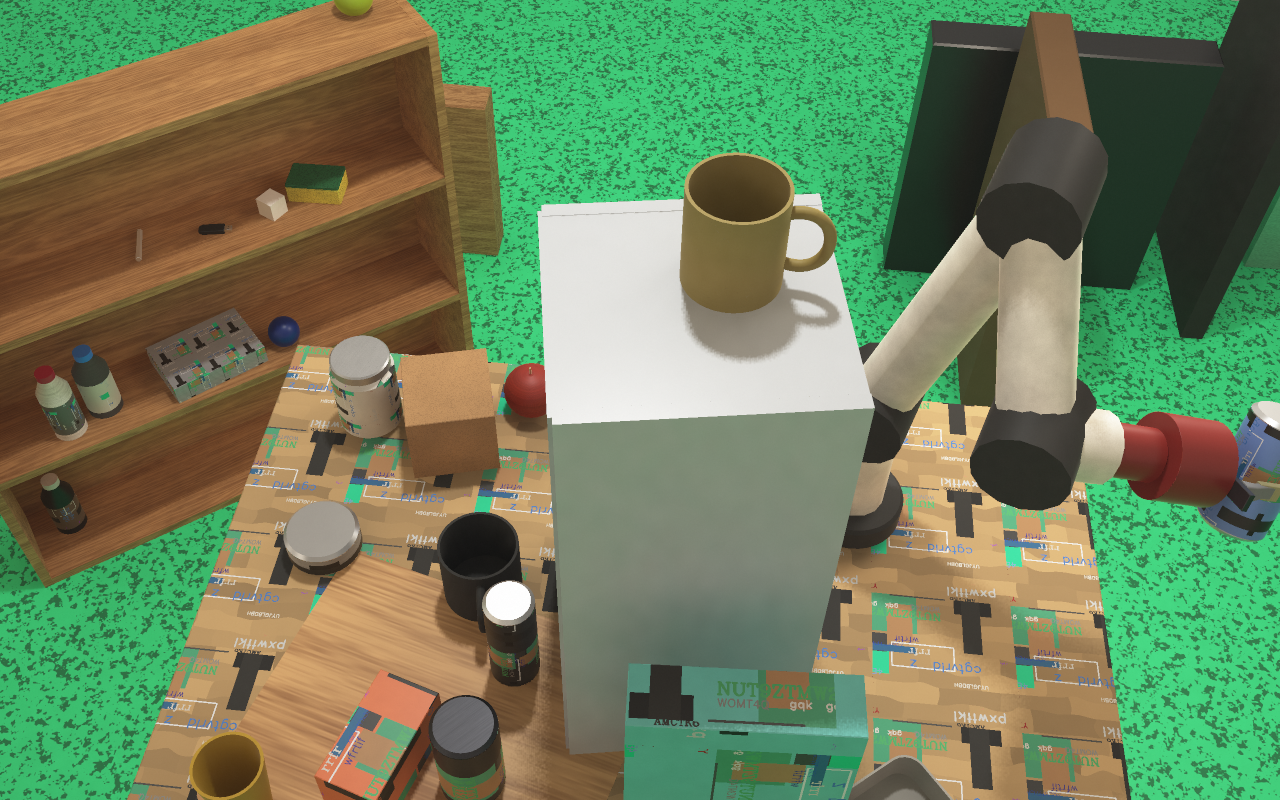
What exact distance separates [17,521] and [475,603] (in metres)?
1.233

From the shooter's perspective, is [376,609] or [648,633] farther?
[376,609]

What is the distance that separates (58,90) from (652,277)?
1.320 m

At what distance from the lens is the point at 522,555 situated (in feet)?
4.932

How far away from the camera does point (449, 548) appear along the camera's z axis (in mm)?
1448

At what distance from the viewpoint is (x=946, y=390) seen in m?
2.753

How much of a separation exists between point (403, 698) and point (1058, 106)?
1.529 metres

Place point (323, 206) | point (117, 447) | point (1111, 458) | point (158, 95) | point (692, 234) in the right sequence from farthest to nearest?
point (117, 447) > point (323, 206) > point (158, 95) > point (1111, 458) > point (692, 234)

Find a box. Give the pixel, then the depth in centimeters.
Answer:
(449, 413), 151.0 centimeters

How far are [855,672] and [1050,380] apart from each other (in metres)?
0.440

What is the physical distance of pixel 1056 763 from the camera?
1349mm

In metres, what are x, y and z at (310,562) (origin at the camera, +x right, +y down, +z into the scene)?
(-0.368, 0.181, 1.456)

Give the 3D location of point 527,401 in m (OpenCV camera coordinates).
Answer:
(-0.137, 0.002, 1.593)

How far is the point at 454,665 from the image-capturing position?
55.49 inches

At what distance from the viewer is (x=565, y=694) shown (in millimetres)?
1261

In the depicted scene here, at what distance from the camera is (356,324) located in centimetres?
243.3

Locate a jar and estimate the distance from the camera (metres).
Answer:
(365, 386), 1.538 metres

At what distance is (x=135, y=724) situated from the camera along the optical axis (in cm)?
222.9

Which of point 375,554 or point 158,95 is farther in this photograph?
point 158,95
